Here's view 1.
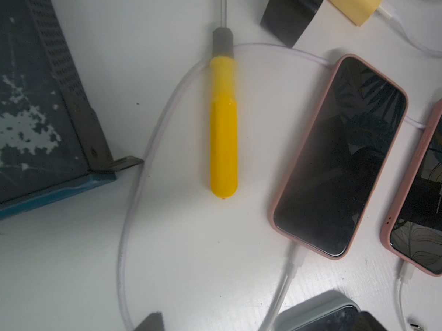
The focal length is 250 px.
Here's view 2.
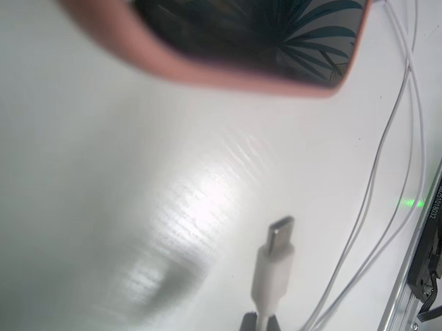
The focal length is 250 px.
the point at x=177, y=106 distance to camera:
94 millimetres.
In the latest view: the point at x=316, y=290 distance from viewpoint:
155 millimetres.
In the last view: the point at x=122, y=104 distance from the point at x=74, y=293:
58 millimetres.
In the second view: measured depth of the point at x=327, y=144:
145 millimetres.
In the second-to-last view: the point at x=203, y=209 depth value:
188 millimetres.
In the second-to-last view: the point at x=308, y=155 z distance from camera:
186 millimetres.
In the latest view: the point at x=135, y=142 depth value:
89 millimetres.
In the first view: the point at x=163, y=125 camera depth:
189 millimetres.
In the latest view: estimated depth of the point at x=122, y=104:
86 millimetres.
